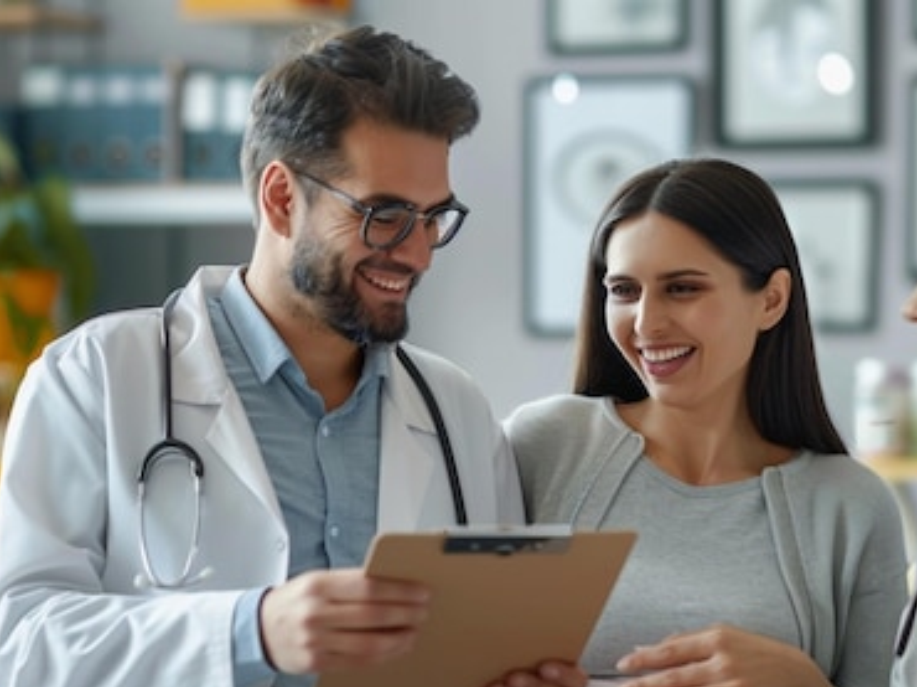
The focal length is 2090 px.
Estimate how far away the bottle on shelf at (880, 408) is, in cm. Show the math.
Edge pixels: (877, 358), (876, 458)
Physical size: about 21.7 cm
Apparent size = sqrt((877 - 876)^2 + (458 - 358)^2) = 100 px
Depth = focal length * physical size / apparent size = 2090 * 21.7 / 100 = 453.5 cm
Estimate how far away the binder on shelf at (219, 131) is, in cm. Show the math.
Edge pixels: (217, 68), (206, 182)
Physical size: about 26.5 cm
Apparent size = sqrt((217 - 206)^2 + (182 - 68)^2) = 115 px
Depth = focal length * physical size / apparent size = 2090 * 26.5 / 115 = 481.6 cm
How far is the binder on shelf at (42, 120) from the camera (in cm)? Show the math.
Edge pixels: (42, 64), (42, 174)
Physical size: about 26.2 cm
Apparent size = 174 - 64 = 110 px
Depth = focal length * physical size / apparent size = 2090 * 26.2 / 110 = 497.8 cm
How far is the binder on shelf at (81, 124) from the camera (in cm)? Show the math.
Edge pixels: (81, 68), (81, 180)
Physical size: about 26.6 cm
Apparent size = 180 - 68 = 112 px
Depth = focal length * physical size / apparent size = 2090 * 26.6 / 112 = 496.4 cm
